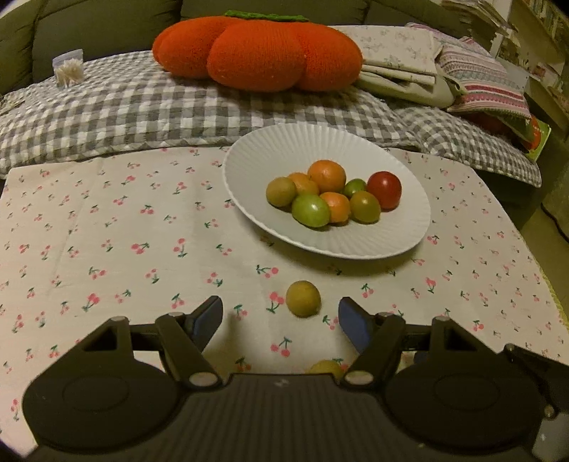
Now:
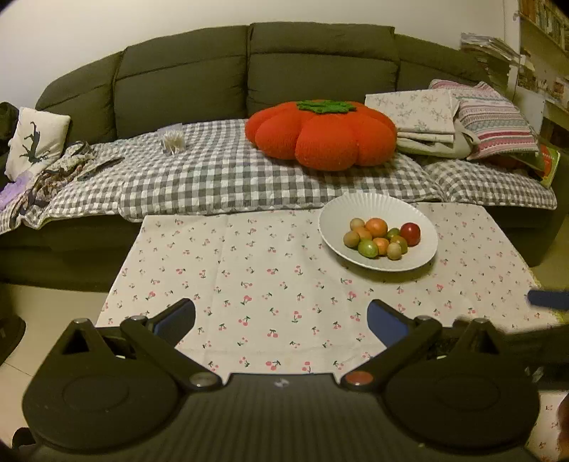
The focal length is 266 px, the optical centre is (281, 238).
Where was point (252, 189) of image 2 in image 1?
[139, 118]
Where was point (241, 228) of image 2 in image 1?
[115, 177]
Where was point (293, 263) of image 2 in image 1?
[174, 234]
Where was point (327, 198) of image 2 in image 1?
[251, 129]
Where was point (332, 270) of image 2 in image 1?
[243, 248]
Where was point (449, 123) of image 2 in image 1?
[430, 63]
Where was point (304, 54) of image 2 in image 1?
out of view
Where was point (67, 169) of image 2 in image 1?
out of view
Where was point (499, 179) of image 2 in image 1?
[486, 140]
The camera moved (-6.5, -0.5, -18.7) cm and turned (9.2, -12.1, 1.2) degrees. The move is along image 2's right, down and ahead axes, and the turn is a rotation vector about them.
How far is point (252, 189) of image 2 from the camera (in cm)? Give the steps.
Match in image 1: (139, 118)
Lens distortion: too large to triangulate
Depth ≈ 53.1 cm
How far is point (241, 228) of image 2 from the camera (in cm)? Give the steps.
Match in image 1: (115, 177)
Lens distortion: too large to triangulate
Depth ≈ 50.3 cm
